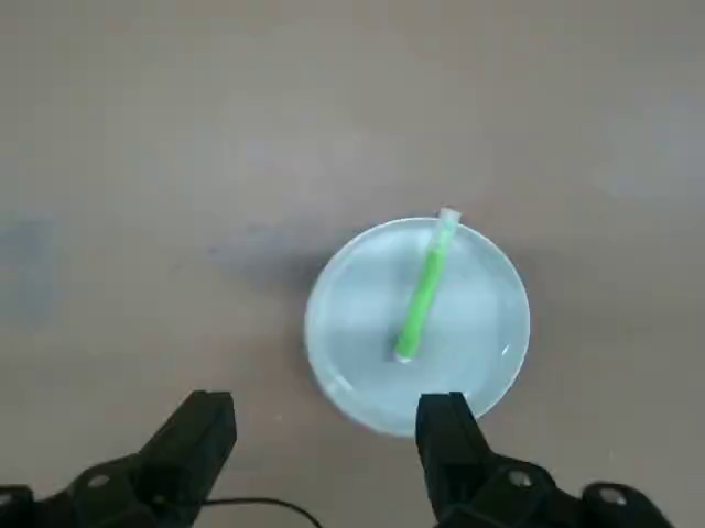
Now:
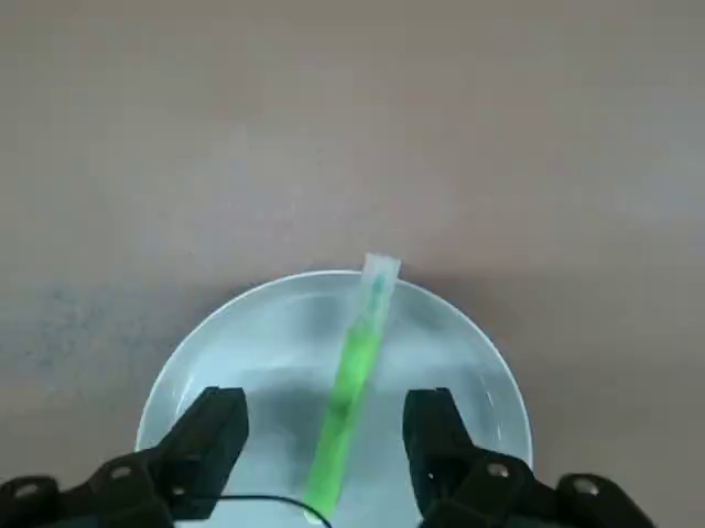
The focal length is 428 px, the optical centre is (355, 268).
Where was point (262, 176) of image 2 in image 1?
[373, 160]
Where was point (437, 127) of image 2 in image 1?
[482, 131]
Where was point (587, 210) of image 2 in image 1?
[573, 185]
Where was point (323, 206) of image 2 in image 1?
[409, 180]
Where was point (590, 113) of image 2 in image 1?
[580, 123]
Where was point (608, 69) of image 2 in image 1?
[594, 94]
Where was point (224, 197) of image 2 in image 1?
[350, 173]
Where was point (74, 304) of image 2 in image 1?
[261, 236]
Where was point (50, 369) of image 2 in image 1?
[247, 274]
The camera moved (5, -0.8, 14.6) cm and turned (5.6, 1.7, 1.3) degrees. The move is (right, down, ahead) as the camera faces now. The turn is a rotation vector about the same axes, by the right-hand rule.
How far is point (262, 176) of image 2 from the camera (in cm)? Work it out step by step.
In image 1: (373, 160)
Lens distortion: small
With the camera's turn undone = (373, 160) rotated by (-5.6, -1.7, -1.3) degrees = (358, 203)
Parallax in x = 358 - 262 = 96 px
Pixels from centre = 358 - 355 = 3 px
Depth = (focal length * move right - pixels from centre * move ahead) / parallax = (428 * 5 - 3 * 14.6) / 96 = (2140 - 43.8) / 96 = 2096.2 / 96 = 21.8 cm
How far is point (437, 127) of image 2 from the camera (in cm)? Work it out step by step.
In image 1: (482, 131)
Lens distortion: small
With the camera's turn undone = (482, 131) rotated by (-5.6, -1.7, -1.3) degrees = (463, 174)
Parallax in y = 174 - 127 = 47 px
Pixels from centre = 174 - 268 = -94 px
Depth = (focal length * move down - pixels from centre * move ahead) / parallax = (428 * (-0.8) - (-94) * 14.6) / 47 = (-342.4 - (-1372.4)) / 47 = 1030 / 47 = 21.9 cm
